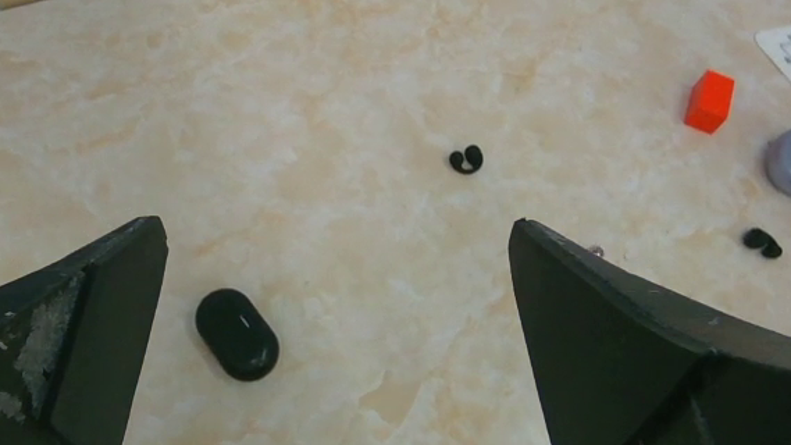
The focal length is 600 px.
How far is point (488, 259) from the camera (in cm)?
45.0
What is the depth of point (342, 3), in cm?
59.4
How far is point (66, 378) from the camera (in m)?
0.096
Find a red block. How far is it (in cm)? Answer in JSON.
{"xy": [709, 106], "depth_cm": 50.9}
